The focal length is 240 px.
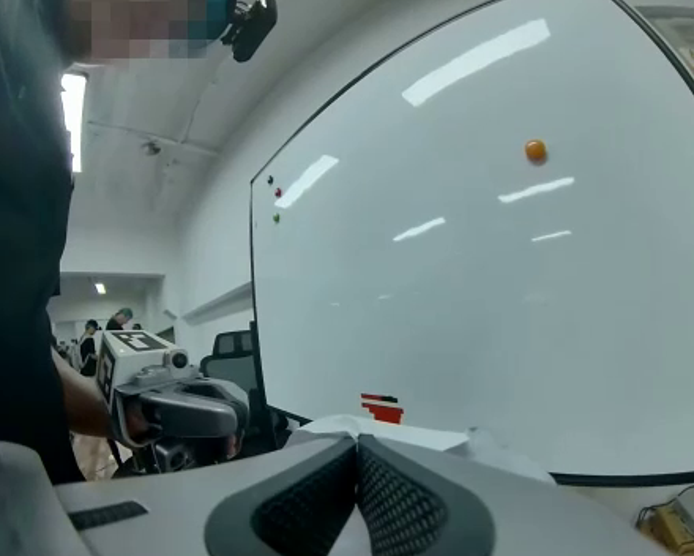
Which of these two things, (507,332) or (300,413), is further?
(300,413)

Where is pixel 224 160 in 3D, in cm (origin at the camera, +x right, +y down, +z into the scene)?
(-122.8, -121.2, 223.2)

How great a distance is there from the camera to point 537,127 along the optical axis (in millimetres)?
275

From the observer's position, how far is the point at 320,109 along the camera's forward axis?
647 mm

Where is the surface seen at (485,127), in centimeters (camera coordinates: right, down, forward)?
(21.9, -25.7, 33.4)

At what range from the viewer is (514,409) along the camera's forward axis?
266 mm

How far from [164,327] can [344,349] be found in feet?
13.739

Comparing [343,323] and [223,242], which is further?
[223,242]

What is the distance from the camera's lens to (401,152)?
44.8 centimetres

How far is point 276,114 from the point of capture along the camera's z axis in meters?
1.659

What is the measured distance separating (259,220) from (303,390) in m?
0.612

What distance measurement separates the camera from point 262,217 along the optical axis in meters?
0.839

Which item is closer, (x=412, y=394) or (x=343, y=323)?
(x=412, y=394)

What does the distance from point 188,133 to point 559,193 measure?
2837 millimetres

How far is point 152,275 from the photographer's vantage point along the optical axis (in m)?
3.117

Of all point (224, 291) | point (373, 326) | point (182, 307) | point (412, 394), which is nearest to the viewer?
point (412, 394)

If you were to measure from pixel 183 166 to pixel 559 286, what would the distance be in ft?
10.979

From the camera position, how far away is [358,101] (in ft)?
1.779

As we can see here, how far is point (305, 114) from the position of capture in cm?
143.1

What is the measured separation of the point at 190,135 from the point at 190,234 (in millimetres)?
1246

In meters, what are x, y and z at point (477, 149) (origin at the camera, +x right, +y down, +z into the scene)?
(0.206, -0.217, 0.344)

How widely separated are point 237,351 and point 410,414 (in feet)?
4.642

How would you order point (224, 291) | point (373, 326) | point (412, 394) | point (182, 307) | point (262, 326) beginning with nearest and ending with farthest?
point (412, 394)
point (373, 326)
point (262, 326)
point (224, 291)
point (182, 307)
